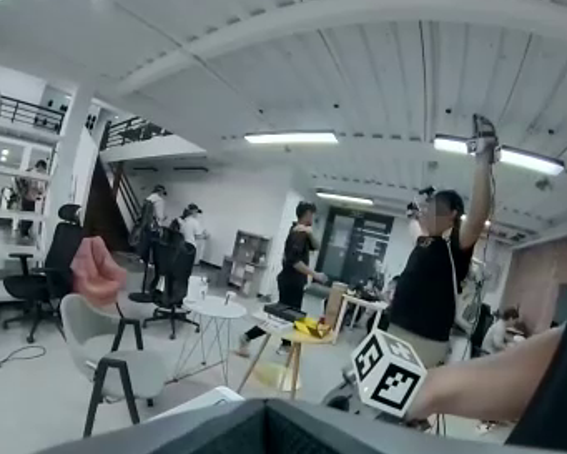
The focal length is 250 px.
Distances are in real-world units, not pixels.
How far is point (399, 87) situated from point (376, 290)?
2.901 metres

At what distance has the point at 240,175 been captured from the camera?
516.2 cm

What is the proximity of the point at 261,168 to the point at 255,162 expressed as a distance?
0.186 meters

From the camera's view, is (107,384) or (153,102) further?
(153,102)

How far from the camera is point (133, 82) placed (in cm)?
255.3

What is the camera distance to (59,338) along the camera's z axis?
5.134 feet

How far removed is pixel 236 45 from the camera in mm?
1844

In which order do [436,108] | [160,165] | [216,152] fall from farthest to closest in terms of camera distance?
1. [160,165]
2. [216,152]
3. [436,108]

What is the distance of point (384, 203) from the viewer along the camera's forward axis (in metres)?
5.037

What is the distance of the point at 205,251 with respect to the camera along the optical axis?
5.163m

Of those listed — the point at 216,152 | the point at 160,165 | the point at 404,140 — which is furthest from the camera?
the point at 160,165

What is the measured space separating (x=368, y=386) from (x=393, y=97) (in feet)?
9.057

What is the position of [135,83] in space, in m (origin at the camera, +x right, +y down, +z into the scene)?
(-1.647, -1.735, 2.536)

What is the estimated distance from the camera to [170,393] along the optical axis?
1444 mm

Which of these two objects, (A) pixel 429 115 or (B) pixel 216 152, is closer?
(A) pixel 429 115

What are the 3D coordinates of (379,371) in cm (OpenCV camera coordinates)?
(11.7, 16.5, 25.4)

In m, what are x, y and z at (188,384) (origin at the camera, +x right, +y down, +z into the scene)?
(-0.733, 1.210, 1.602)

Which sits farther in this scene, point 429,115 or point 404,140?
point 404,140

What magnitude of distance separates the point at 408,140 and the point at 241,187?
317.8cm

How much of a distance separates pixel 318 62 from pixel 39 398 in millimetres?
3351

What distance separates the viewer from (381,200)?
5005mm

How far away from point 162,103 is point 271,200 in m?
2.551

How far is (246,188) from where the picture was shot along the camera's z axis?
509.4cm
